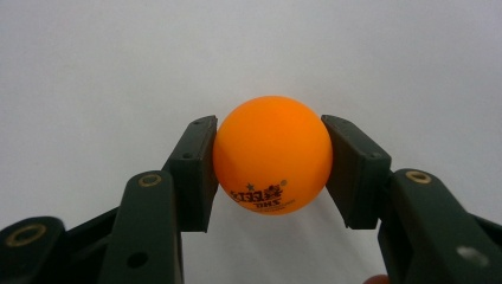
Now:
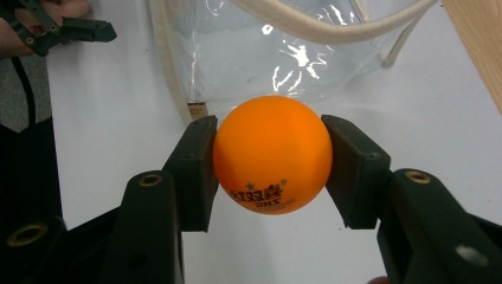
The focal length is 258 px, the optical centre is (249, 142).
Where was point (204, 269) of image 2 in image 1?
[109, 14]
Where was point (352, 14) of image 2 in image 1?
out of view
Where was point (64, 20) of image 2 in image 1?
out of view
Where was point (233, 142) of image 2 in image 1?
moved
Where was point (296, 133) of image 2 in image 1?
moved
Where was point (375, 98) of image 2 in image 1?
out of view
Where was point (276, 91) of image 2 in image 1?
out of view
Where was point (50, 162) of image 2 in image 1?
out of view
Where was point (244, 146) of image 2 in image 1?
moved
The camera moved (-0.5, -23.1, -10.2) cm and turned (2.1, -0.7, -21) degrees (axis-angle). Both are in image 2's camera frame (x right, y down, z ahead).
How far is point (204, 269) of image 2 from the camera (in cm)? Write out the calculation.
In image 1: (109, 14)
Lens distortion: small
Without the rotation = (109, 14) rotated by (-2.1, 0.7, 21) degrees = (168, -14)
Disparity in y = -14 - 269 = -283 px
Pixels from centre = -14 - 142 = -156 px
Depth = (focal length * move down - pixels from centre * move ahead) / disparity = (258 * (-23.1) - (-156) * (-10.2)) / (-283) = (-5959.8 - 1591.2) / (-283) = -7551 / (-283) = 26.7 cm
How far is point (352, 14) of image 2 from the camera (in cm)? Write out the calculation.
In image 1: out of view, so can't triangulate
Estimated depth ~ 30.3 cm
